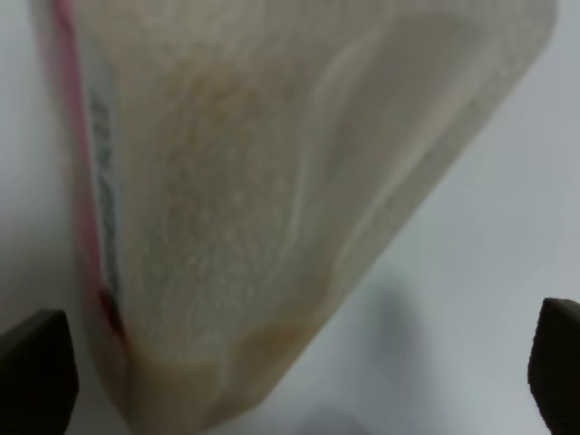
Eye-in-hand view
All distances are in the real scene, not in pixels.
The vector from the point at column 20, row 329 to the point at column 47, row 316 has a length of 0.9 cm.
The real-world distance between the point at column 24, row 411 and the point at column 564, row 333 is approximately 10.2 cm.
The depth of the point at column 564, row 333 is 11.0 cm.
